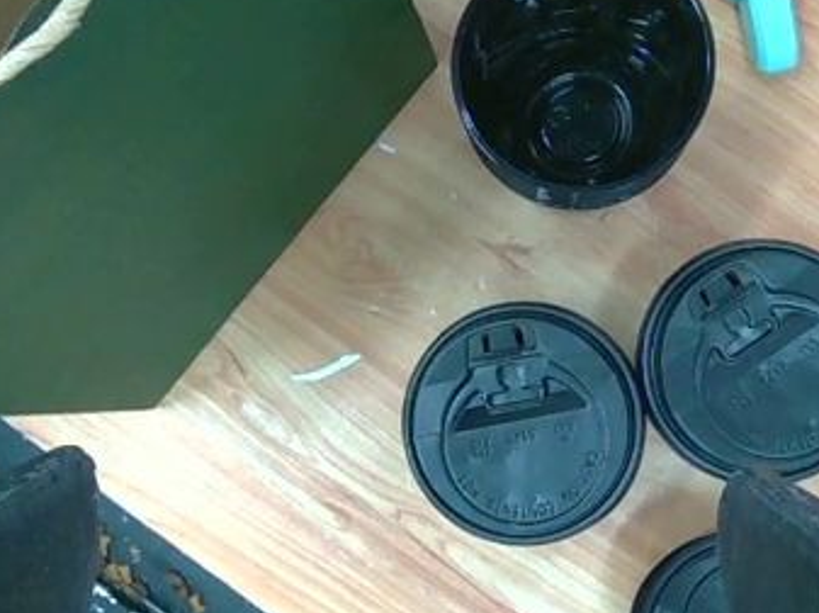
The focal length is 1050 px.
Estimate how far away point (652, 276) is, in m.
0.478
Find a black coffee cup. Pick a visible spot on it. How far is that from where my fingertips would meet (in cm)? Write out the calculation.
Where the fingertips would meet: pixel (404, 473), depth ≈ 14.9 cm
Black coffee cup: pixel (582, 59), depth ≈ 43.4 cm
Ahead = object depth - fingertip depth = 43.4 - 14.9 = 28.5 cm
Right of the fingertips ≈ 6.2 cm
Down from the fingertips ≈ -13.7 cm
Total distance = √(ahead² + right² + down²) = √(28.5² + 6.2² + (-13.7)²) = 32.2 cm
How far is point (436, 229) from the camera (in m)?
0.488
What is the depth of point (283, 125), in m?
0.382
